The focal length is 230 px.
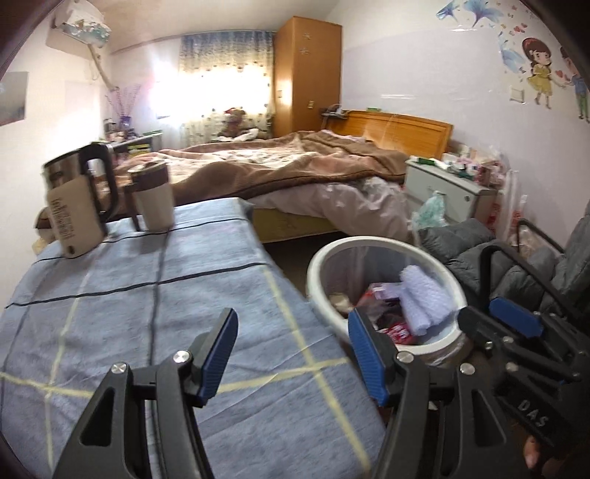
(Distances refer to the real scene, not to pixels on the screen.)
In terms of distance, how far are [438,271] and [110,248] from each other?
23.66 inches

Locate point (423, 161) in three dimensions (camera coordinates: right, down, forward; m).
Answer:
(0.591, -0.409, 0.832)

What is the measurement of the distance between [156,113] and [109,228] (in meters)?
2.634

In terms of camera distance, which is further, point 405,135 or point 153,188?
point 405,135

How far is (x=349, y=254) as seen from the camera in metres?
0.382

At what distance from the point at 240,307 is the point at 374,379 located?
0.200m

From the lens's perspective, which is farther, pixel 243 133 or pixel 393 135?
pixel 243 133

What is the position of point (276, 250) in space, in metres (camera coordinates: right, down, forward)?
(-0.068, -0.011, 1.023)

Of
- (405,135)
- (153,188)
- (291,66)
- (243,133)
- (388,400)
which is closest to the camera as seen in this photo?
(388,400)

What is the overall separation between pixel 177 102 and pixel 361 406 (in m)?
3.116

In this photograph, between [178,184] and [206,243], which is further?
[178,184]

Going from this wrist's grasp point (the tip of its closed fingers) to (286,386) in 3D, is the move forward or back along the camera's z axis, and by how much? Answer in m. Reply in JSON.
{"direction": "forward", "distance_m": 0.041}

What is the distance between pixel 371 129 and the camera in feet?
5.096

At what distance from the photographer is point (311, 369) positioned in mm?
187

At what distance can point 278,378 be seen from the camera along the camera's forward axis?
177 millimetres

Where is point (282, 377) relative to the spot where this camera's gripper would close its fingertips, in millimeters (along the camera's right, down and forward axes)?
(-8, 74, 48)

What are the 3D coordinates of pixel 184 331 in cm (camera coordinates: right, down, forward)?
(-11.5, 8.4, 21.4)

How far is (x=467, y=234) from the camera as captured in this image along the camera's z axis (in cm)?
53.8

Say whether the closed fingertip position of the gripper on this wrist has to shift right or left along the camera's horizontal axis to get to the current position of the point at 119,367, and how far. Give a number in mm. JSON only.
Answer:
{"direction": "left", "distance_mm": 65}

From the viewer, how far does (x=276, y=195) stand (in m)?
0.804

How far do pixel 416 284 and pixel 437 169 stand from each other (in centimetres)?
77.5

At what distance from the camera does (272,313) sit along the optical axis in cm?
24.1

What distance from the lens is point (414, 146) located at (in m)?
1.196

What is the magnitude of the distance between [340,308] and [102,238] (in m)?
0.509

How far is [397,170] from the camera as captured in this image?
1054 mm

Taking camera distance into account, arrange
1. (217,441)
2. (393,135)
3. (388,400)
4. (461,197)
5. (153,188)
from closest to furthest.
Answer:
(388,400)
(217,441)
(153,188)
(461,197)
(393,135)

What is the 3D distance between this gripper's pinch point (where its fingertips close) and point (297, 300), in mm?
147
